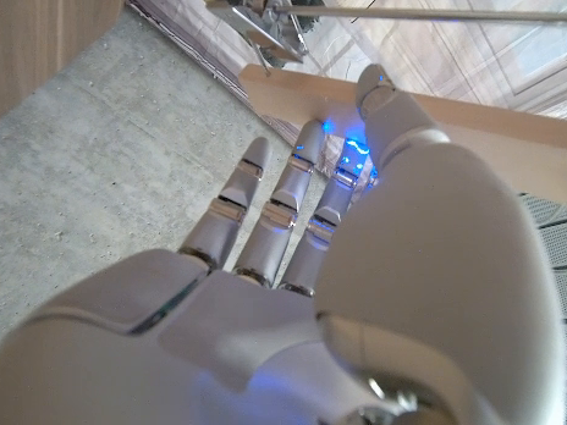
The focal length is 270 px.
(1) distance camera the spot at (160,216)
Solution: About 0.555 metres.
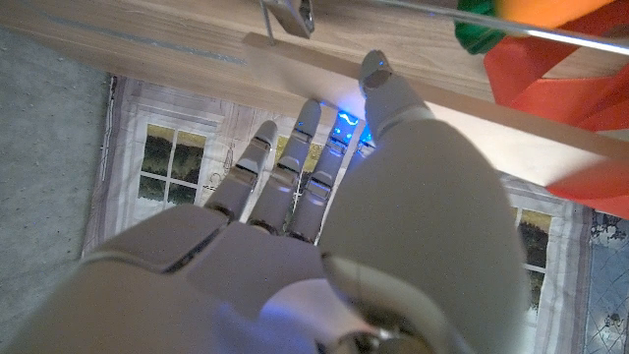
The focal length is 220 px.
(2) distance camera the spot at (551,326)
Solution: About 0.517 metres.
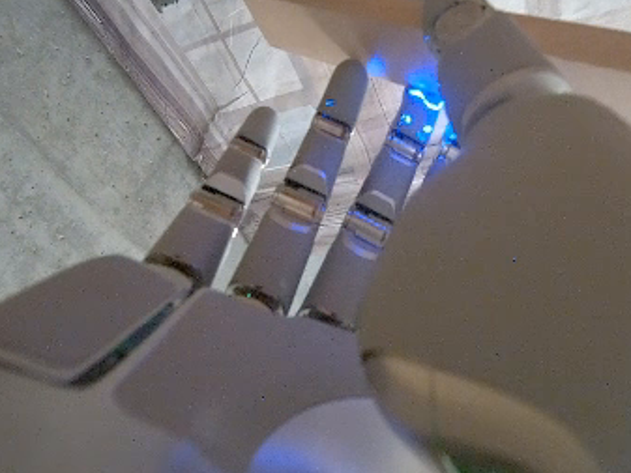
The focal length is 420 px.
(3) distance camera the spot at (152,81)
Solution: About 0.753 metres.
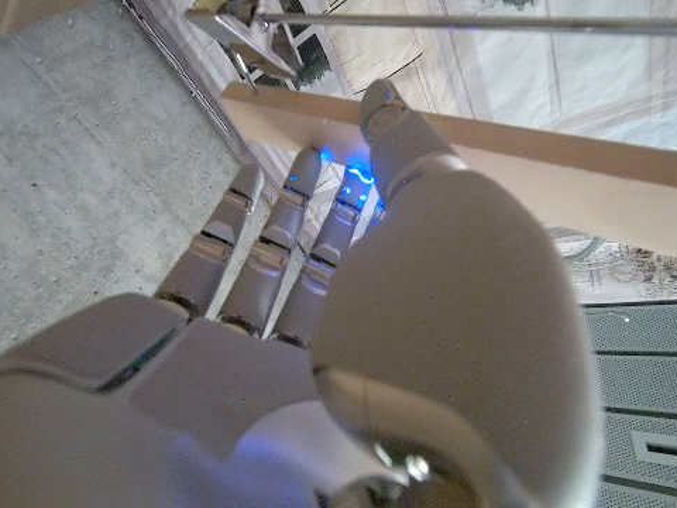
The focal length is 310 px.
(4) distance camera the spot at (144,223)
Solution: About 0.549 metres.
